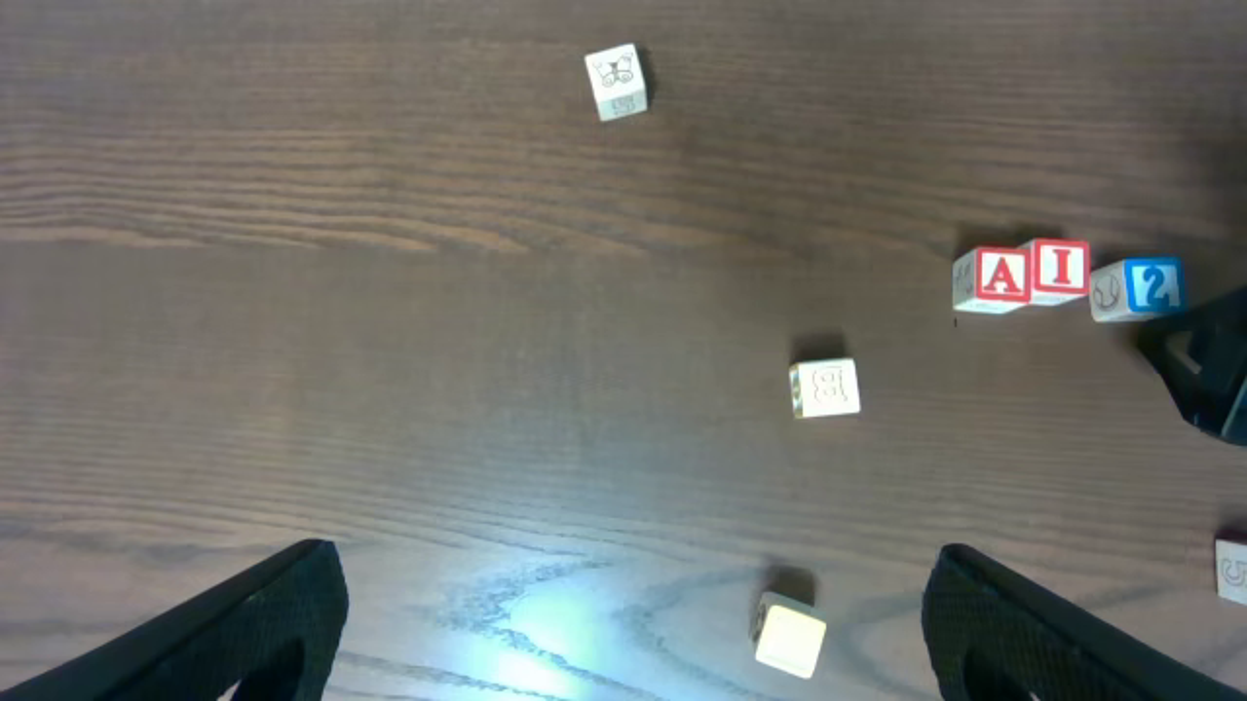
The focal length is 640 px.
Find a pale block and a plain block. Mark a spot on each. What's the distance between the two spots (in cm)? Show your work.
Pale block: at (825, 378), depth ≈ 34.1 cm
Plain block: at (790, 629), depth ≈ 32.8 cm
Difference in the image plane ≈ 13.2 cm
Depth difference = 34.1 - 32.8 = 1.3 cm
Total distance = √(difference in the image plane² + depth difference²) = √(13.2² + 1.3²) = 13.3 cm
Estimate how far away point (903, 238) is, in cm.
37.8
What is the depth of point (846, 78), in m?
0.393
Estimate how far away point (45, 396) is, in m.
0.407
